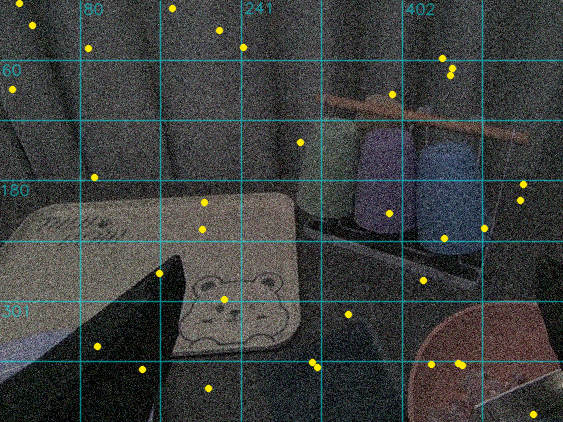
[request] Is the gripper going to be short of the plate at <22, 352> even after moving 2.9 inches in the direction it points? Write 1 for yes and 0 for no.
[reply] 1
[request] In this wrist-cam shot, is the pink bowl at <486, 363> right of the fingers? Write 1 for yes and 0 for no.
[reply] 1
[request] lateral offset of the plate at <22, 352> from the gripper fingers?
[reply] Left by 11.0 inches.
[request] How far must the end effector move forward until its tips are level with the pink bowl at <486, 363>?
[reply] 6.0 inches.
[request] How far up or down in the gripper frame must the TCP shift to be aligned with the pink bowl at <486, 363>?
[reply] Down by 9.9 inches.
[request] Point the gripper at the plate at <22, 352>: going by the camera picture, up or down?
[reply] Down.
